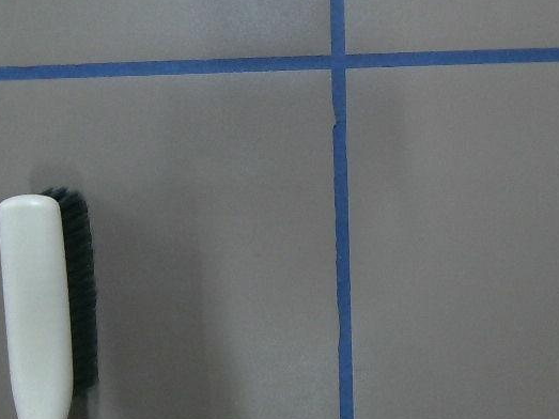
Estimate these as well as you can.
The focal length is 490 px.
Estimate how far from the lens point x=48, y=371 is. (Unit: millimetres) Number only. 309
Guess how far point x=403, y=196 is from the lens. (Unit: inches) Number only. 14.2
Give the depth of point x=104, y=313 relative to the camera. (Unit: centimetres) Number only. 36.3
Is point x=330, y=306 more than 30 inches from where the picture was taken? No
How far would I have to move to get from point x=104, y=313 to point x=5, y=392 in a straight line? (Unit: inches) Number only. 3.8
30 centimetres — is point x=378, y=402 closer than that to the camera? No
